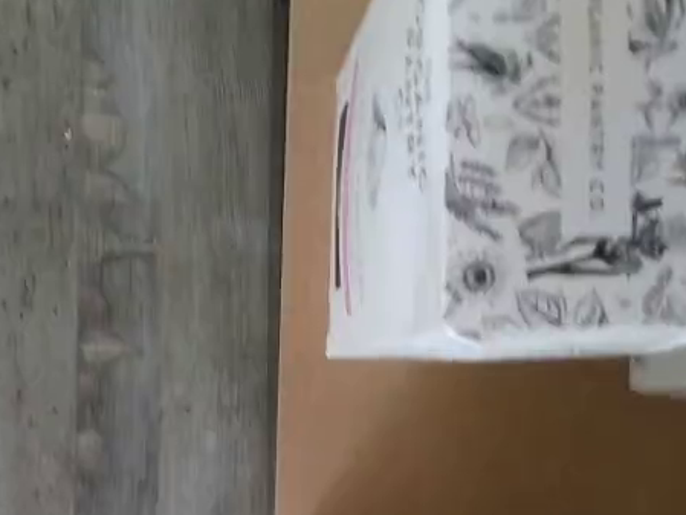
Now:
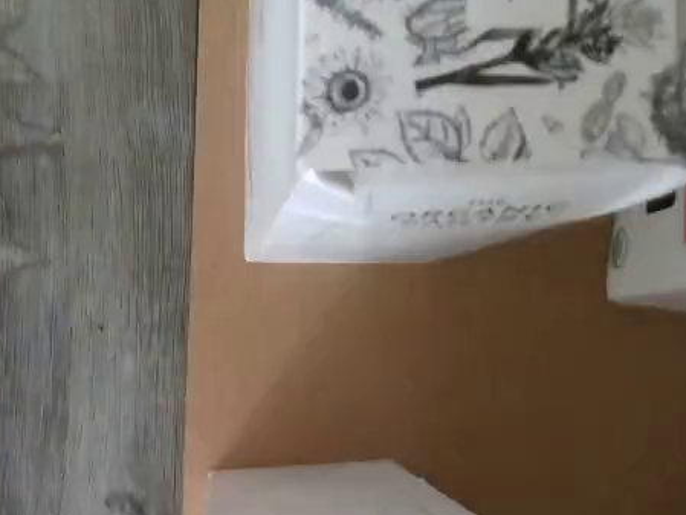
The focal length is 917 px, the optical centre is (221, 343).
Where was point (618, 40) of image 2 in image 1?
[666, 245]
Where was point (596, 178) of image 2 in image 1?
[651, 335]
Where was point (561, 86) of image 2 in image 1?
[628, 276]
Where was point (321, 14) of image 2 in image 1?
[459, 224]
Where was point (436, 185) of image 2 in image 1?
[541, 340]
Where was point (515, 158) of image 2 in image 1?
[599, 324]
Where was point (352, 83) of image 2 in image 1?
[482, 271]
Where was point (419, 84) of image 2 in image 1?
[529, 273]
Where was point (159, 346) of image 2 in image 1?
[237, 424]
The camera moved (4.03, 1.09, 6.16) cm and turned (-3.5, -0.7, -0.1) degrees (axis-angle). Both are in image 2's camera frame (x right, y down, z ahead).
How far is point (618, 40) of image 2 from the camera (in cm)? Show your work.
Same point in image 1: (666, 245)
Lens distortion: small
Corrected for the turn = (666, 245) rotated by (3.5, 0.7, 0.1) degrees = (684, 188)
Parallax in y = 188 - 40 = 148 px
Pixels from centre = 188 - 343 = -155 px
Depth = (focal length · move down - pixels from centre · move ahead) / parallax = (917 · 1.09 - (-155) · 6.16) / 148 = (999.53 - (-954.8)) / 148 = 1954.33 / 148 = 13.2 cm
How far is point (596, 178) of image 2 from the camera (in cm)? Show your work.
Same point in image 1: (651, 335)
Lens distortion: small
Corrected for the turn = (651, 335) rotated by (3.5, 0.7, 0.1) degrees = (666, 279)
Parallax in y = 279 - 178 = 101 px
Pixels from centre = 279 - 343 = -64 px
Depth = (focal length · move down - pixels from centre · move ahead) / parallax = (917 · 1.09 - (-64) · 6.16) / 101 = (999.53 - (-394.24)) / 101 = 1393.77 / 101 = 13.8 cm
